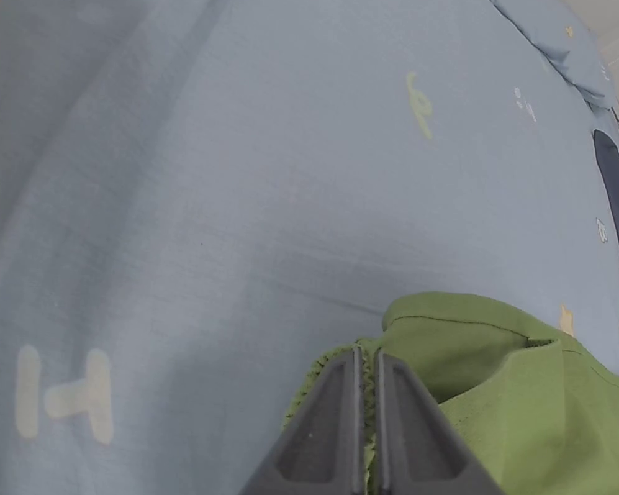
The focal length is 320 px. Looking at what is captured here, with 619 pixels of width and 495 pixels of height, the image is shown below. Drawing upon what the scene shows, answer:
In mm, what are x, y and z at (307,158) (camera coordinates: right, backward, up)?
(-1, -139, 39)

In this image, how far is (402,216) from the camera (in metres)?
0.158

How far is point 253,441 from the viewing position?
0.106m

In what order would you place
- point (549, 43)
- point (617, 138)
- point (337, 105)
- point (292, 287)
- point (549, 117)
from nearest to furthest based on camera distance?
point (292, 287), point (337, 105), point (549, 117), point (549, 43), point (617, 138)

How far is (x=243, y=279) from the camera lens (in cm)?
11.6

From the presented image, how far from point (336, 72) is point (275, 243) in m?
0.101

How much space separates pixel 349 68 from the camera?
0.163 meters

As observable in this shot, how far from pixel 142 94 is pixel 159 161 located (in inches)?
1.12

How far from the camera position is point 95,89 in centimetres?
10.1

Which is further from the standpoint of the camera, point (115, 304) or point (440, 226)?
point (440, 226)

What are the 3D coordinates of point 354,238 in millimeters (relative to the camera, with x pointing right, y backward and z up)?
(20, -142, 4)

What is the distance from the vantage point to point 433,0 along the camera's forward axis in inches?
9.58

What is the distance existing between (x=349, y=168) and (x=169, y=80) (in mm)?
88

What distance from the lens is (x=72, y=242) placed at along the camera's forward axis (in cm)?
9.2

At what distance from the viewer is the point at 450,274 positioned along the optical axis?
16.6 centimetres

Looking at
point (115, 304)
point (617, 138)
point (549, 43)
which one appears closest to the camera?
point (115, 304)

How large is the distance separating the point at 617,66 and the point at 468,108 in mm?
1150

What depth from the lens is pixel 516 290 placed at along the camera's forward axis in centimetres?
19.5

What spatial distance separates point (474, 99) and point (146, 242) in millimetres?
257

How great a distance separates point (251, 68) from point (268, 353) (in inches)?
4.73

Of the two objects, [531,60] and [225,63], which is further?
[531,60]

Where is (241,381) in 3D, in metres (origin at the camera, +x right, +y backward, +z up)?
(-0.024, -0.109, -0.046)

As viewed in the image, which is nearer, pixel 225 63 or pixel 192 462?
pixel 192 462
